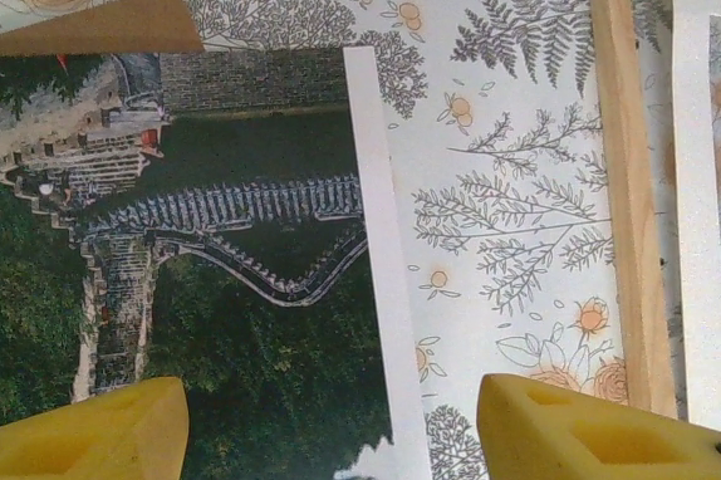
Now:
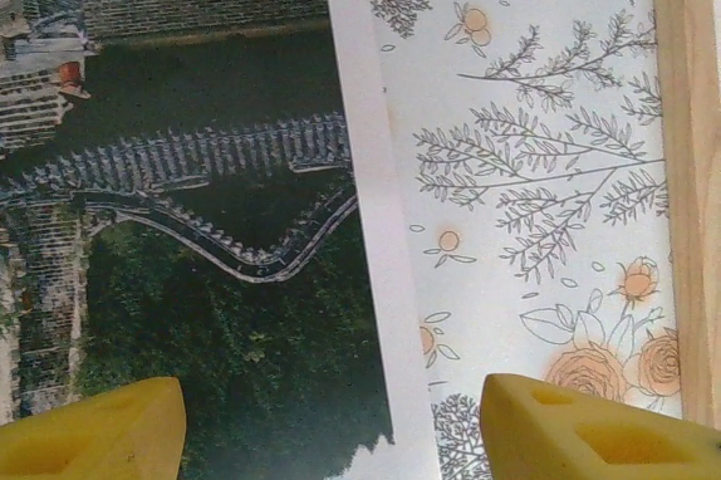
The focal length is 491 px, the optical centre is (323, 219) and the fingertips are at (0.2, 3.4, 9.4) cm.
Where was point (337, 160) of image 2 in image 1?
[352, 211]
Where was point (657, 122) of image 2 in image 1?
[604, 190]
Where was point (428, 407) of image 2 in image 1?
[421, 415]
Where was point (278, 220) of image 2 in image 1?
[304, 257]
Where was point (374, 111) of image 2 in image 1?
[382, 174]
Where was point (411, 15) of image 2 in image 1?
[411, 102]
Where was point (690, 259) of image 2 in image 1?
[632, 300]
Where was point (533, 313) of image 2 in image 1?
[506, 340]
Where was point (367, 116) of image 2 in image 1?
[376, 178]
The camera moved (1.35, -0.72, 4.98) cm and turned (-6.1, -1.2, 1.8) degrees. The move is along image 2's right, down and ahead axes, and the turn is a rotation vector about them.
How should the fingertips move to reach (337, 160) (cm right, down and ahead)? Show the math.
In image 1: (352, 211)
Lens distortion: small
Without the rotation = (352, 211) rotated by (6.1, 1.2, -1.8) degrees = (362, 157)
Parallax in x = 362 - 337 = 25 px
Pixels from centre = 362 - 323 = 39 px
Depth = (focal length * move right - pixels from centre * move ahead) / parallax = (491 * 1.35 - 39 * 4.98) / 25 = (662.85 - 194.22) / 25 = 468.63 / 25 = 18.7 cm
Right of the camera = (x - centre x) * depth / focal length = (337 - 323) * 18.7 / 491 = 0.5 cm
Down from the camera = (y - centre y) * depth / focal length = (160 - 219) * 18.7 / 491 = -2.2 cm
Offset = (right, down, depth) - fingertips = (0.5, -2.2, 18.7) - (0.2, 3.4, 9.4) = (0.3, -5.6, 9.3) cm
Is that point where the fingertips would close? no
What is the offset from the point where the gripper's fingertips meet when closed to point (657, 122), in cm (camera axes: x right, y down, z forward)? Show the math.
In image 1: (604, 190)
Lens distortion: small
Without the rotation = (604, 190) rotated by (6.1, 1.2, -1.8) degrees = (620, 127)
Parallax in x = 620 - 657 = -37 px
Pixels from centre = 620 - 323 = 297 px
Depth = (focal length * move right - pixels from centre * move ahead) / parallax = (491 * 1.35 - 297 * 4.98) / (-37) = (662.85 - 1479.06) / (-37) = -816.21 / (-37) = 22.1 cm
Right of the camera ~ 15.3 cm
Down from the camera ~ -4.4 cm
Offset = (right, down, depth) - fingertips = (15.3, -4.4, 22.1) - (0.2, 3.4, 9.4) = (15.1, -7.8, 12.7) cm
Is that point where the fingertips would close? no
